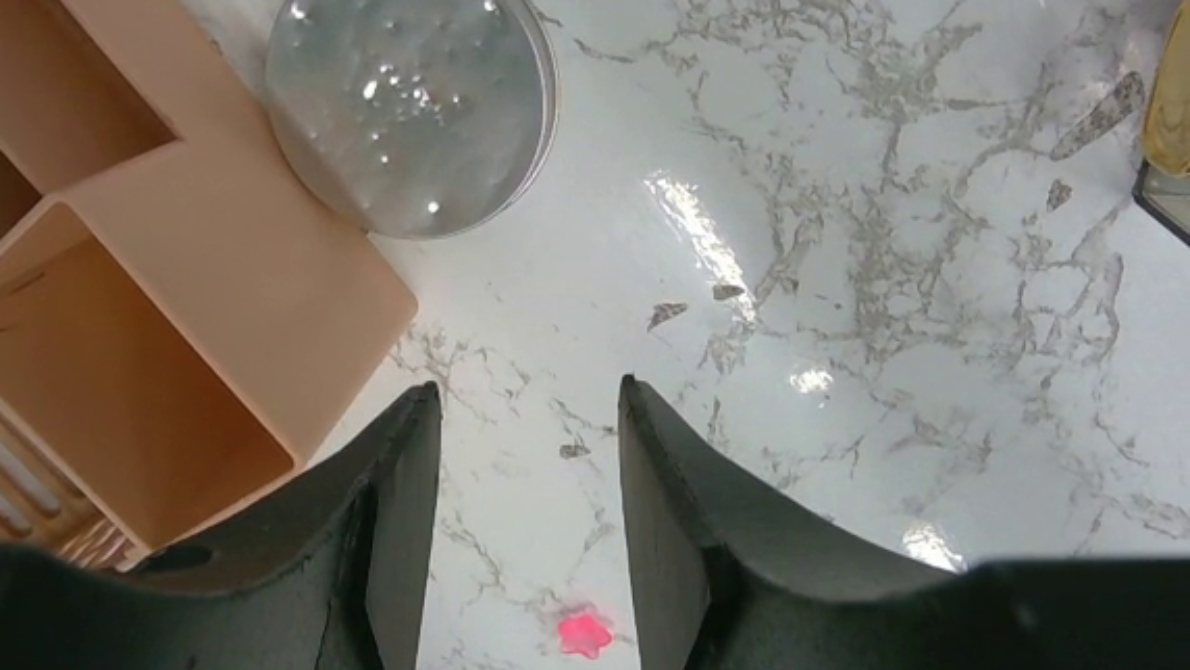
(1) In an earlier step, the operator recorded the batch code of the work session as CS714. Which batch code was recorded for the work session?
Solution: CS714
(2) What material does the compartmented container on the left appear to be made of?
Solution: Plastic
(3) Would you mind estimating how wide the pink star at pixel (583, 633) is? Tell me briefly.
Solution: About 0.022 m across.
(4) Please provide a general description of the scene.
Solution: A dark two-fingered gripper is open above a glossy white surface with grey marbled veining. A peach organizer and a round, translucent object with a clear rim are at the left, while a small pink star lies near the bottom between the fingers. Part of a yellowish object is visible at the right edge.
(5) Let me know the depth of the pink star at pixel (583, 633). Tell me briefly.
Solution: 0.317 m, roughly.
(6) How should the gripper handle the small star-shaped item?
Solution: Grasp it gently by its sides.
